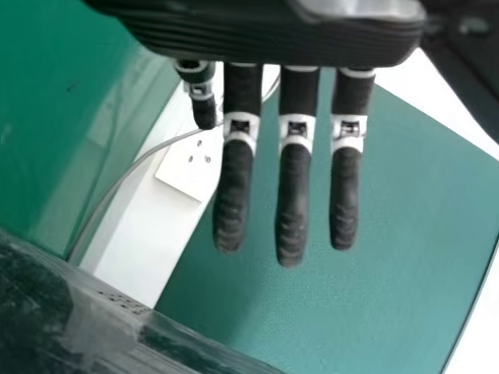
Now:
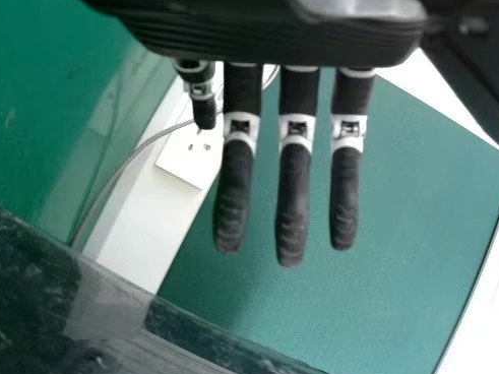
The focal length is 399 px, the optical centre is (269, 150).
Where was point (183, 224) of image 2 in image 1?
[182, 236]
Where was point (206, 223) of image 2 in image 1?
[206, 234]
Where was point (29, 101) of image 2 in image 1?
[25, 115]
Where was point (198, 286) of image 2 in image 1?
[197, 299]
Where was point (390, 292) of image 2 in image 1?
[391, 305]
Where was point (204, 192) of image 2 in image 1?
[204, 205]
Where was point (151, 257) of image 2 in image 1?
[150, 270]
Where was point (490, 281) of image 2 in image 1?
[491, 294]
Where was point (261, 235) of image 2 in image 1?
[262, 248]
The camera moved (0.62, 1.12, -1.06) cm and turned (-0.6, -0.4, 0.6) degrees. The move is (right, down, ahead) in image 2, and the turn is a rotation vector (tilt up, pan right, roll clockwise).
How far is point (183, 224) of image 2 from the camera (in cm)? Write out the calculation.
Same point in image 1: (182, 236)
Lens distortion: small
Corrected for the turn = (182, 236) rotated by (0.6, 0.4, -0.6) degrees = (186, 232)
Parallax in y = 232 - 224 = 8 px, too small to triangulate
Estimated depth ≈ 54.0 cm
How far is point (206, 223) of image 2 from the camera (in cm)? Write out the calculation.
Same point in image 1: (206, 234)
Lens distortion: small
Corrected for the turn = (206, 234) rotated by (0.6, 0.4, -0.6) degrees = (210, 230)
Parallax in y = 230 - 223 = 7 px, too small to triangulate
Estimated depth ≈ 54.8 cm
